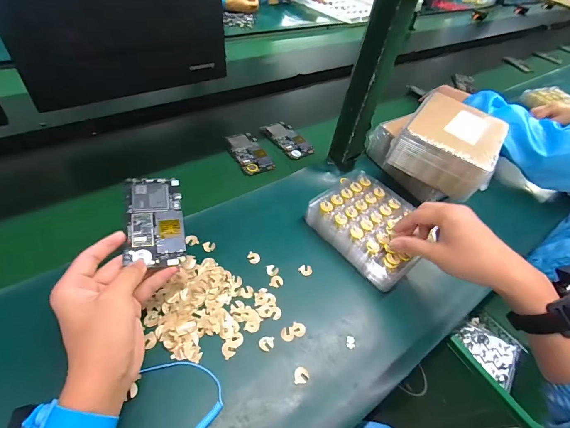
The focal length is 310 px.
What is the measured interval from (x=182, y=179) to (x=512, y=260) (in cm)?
49.3

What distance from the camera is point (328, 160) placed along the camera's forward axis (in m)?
0.616

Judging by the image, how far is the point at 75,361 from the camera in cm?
26.7

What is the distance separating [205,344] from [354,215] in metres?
0.285

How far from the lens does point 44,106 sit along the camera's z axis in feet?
1.776

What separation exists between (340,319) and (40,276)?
41.4 cm

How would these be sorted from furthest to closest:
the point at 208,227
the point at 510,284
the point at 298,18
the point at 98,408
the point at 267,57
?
1. the point at 298,18
2. the point at 267,57
3. the point at 208,227
4. the point at 510,284
5. the point at 98,408

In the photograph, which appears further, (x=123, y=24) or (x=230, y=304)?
(x=123, y=24)

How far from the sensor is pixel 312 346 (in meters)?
0.396

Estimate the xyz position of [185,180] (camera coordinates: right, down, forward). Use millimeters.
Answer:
(-176, -59, 553)

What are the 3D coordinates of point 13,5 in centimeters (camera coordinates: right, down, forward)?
(-40.4, -31.1, 46.4)

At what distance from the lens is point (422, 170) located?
52.5cm

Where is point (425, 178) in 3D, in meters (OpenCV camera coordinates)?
(0.241, -0.061, 0.534)

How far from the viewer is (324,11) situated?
4.612 ft

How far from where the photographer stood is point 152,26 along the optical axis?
24.03 inches

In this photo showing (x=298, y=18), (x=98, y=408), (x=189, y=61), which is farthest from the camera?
(x=298, y=18)

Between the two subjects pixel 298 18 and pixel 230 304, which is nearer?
pixel 230 304

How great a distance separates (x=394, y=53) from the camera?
1.534 feet

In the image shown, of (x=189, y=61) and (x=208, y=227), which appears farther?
(x=189, y=61)

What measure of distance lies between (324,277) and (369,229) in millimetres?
102

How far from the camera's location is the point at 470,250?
36.4 cm

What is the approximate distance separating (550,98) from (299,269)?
40.95 inches

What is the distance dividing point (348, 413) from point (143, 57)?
707 millimetres
